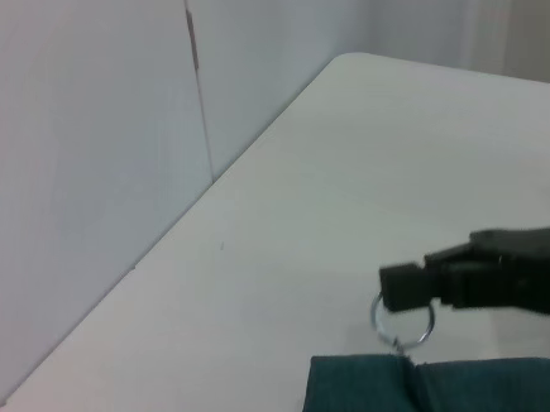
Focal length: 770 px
the pale wall panel located at (52, 144) camera distance = 45 cm
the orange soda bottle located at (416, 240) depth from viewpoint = orange soda bottle not found
